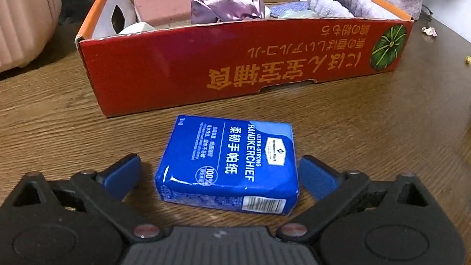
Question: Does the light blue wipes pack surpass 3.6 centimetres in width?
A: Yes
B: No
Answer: A

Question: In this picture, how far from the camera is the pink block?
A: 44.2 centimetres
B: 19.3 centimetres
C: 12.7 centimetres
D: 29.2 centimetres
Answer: D

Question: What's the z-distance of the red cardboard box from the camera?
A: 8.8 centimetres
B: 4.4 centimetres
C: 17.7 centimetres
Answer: C

